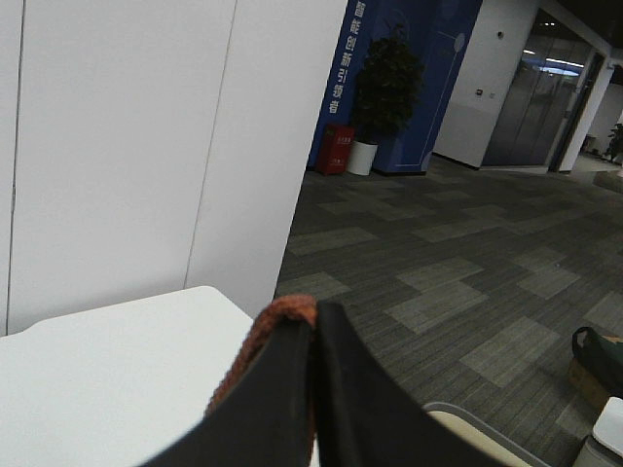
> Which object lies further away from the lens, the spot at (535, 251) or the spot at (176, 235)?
the spot at (535, 251)
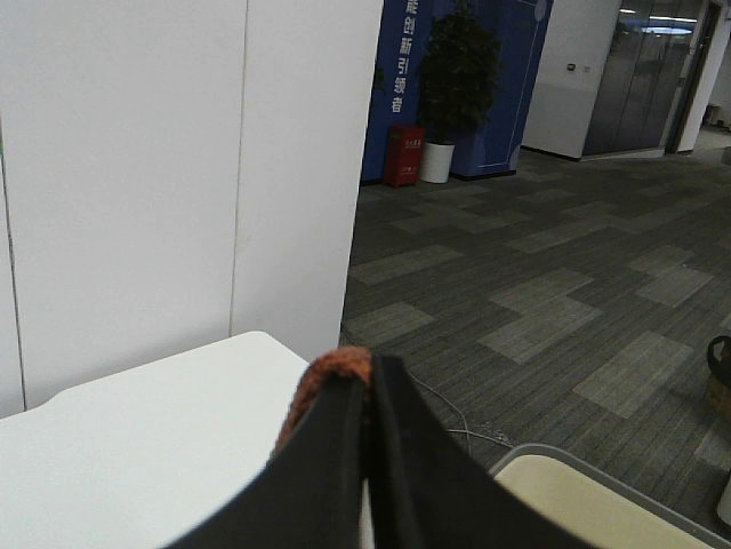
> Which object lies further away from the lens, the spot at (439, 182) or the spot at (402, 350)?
the spot at (439, 182)
